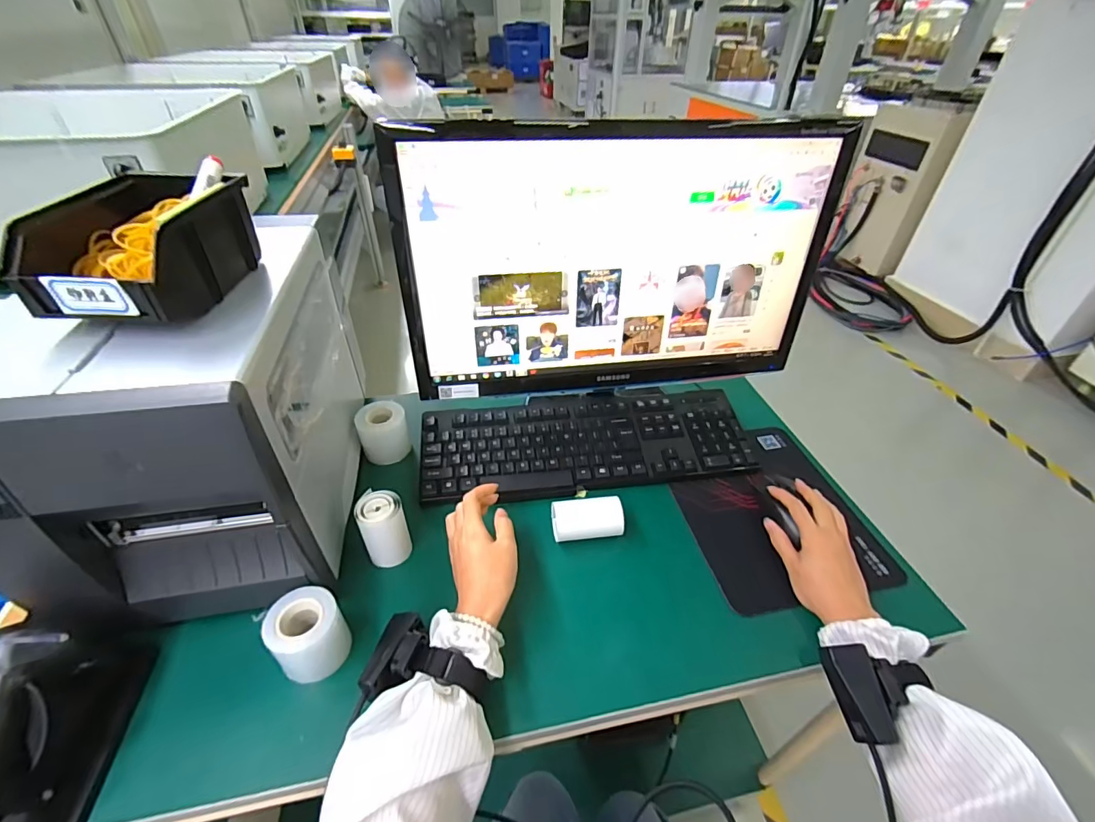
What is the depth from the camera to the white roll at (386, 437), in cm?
65.5
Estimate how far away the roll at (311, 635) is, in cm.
43.8
